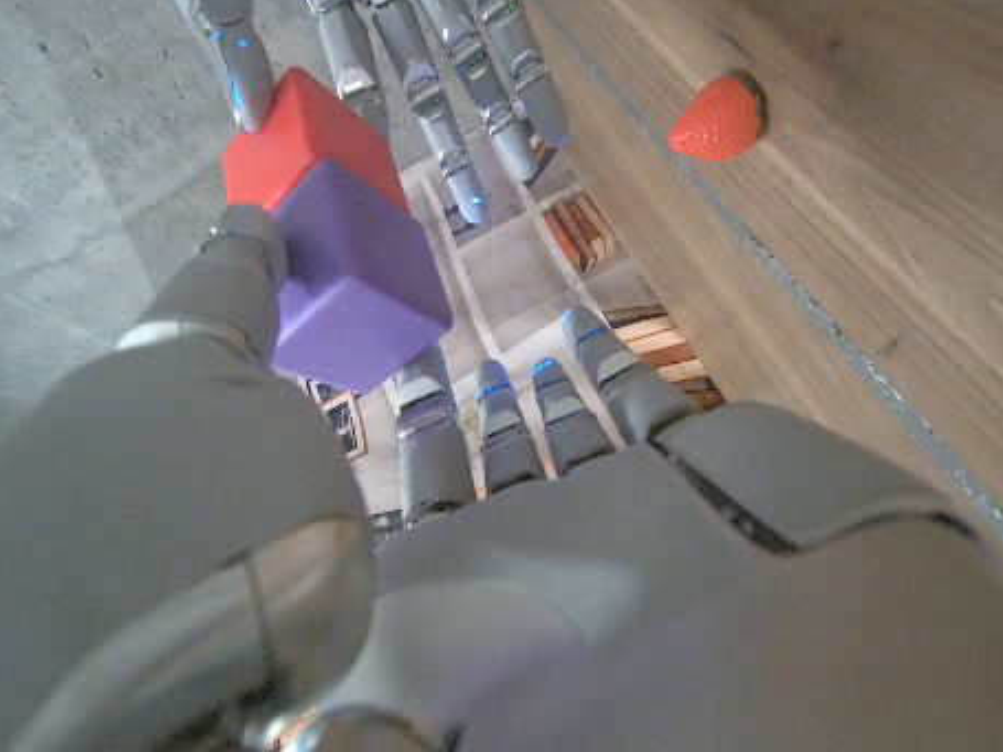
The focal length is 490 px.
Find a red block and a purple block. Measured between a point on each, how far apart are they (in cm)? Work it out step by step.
Red block: pixel (316, 131), depth ≈ 14.6 cm
Purple block: pixel (364, 307), depth ≈ 12.9 cm
Difference in the image plane ≈ 5.3 cm
Depth difference = 14.6 − 12.9 = 1.7 cm
Straight-line distance = √(difference in the image plane² + depth difference²) = √(5.3² + 1.7²) = 5.6 cm
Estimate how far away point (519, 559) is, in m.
0.065
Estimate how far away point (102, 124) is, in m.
0.728
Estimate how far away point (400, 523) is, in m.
0.629
